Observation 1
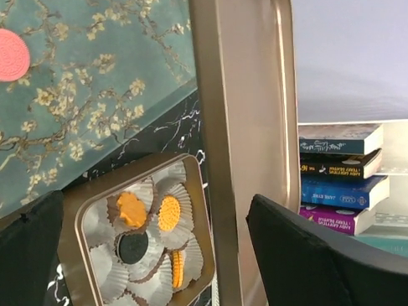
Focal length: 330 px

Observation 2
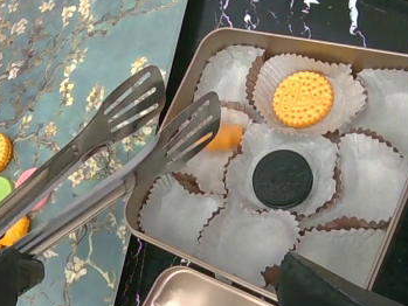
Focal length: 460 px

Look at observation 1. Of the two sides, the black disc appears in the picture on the left.
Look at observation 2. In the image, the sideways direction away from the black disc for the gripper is left.
